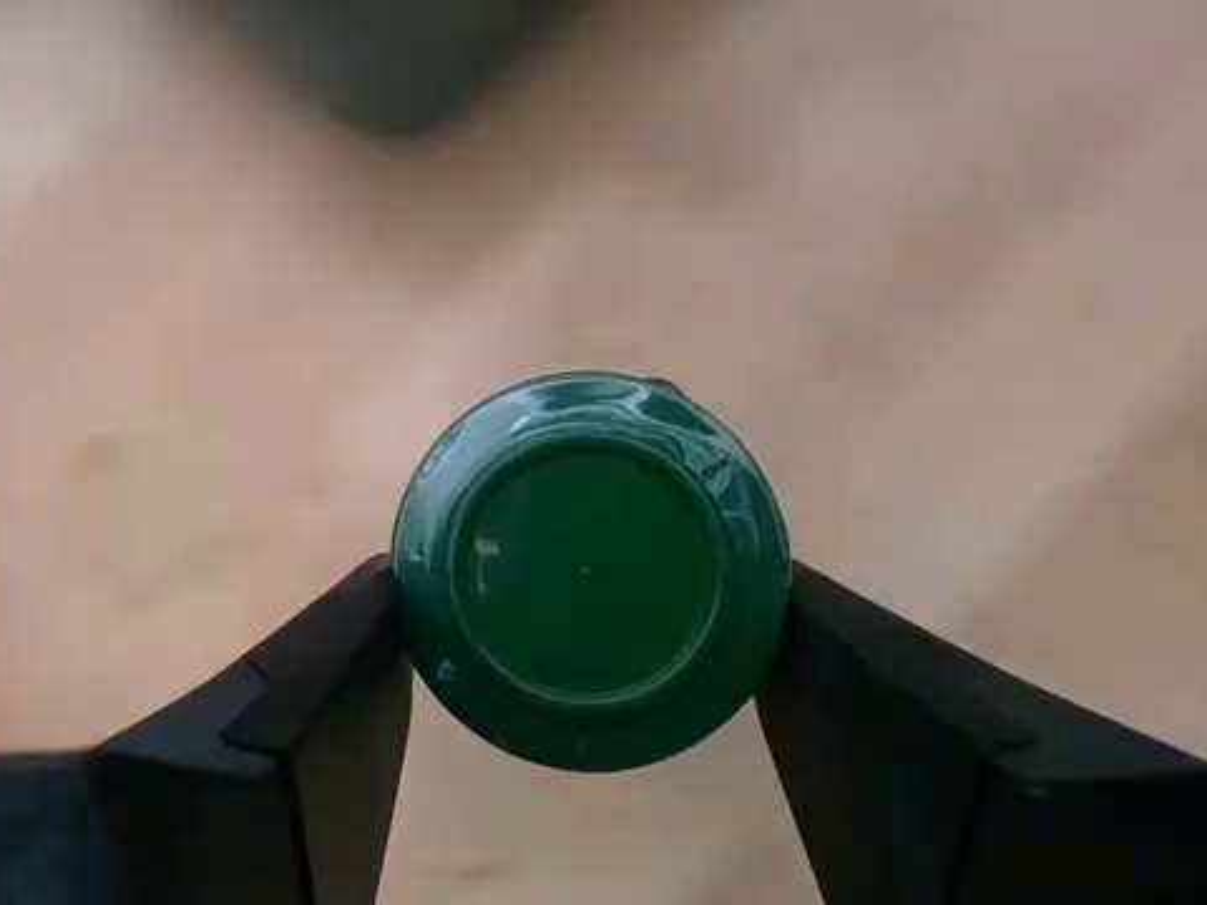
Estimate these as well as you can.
With the gripper opened to 6 centimetres, will the green lid fit between the fingers?
Yes.
Looking at this photo, what's the depth of the green lid?
Approx. 8.5 centimetres.
